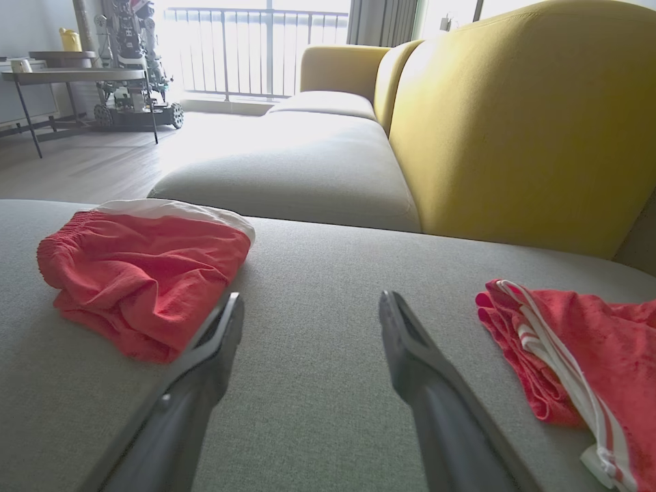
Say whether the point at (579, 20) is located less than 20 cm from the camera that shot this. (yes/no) No
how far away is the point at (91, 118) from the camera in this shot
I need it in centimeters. 237.5 cm
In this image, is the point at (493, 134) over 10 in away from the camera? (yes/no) Yes
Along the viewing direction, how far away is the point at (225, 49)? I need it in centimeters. 304.2 cm
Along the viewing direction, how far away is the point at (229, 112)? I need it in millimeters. 3134 mm
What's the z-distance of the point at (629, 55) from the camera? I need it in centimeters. 39.8 cm
